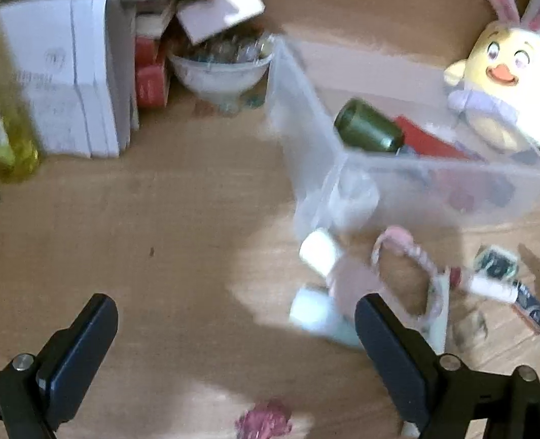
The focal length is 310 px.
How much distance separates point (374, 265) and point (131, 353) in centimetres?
15.6

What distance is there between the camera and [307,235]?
0.194m

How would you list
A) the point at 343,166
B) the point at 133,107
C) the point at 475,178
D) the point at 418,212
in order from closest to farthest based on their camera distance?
the point at 343,166, the point at 475,178, the point at 418,212, the point at 133,107

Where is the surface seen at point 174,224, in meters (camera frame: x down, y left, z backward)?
(0.003, 0.063, -0.198)

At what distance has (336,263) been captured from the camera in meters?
0.175

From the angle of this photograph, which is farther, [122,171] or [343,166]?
[122,171]

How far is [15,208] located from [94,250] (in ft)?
0.285

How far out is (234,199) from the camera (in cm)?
21.9

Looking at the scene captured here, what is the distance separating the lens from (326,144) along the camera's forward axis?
15.7 centimetres

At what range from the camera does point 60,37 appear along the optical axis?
14.0 centimetres

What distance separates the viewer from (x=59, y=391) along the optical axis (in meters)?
0.056

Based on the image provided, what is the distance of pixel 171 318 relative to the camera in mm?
160

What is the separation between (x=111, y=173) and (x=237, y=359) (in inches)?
6.48

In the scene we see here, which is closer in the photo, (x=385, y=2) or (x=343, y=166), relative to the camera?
(x=343, y=166)

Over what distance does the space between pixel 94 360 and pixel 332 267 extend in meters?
0.134

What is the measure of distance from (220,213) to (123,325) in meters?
0.098

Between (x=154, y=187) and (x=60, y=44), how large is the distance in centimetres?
12.5

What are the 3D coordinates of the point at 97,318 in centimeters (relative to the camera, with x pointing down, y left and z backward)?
(3.2, 5.3, -8.4)

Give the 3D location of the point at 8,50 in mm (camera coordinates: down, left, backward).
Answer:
(-119, 178, -135)

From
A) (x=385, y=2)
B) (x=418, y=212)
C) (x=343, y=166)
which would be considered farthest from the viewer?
(x=385, y=2)

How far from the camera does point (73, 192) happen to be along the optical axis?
20.0cm

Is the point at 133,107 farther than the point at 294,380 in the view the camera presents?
Yes

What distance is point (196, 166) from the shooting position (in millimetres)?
235
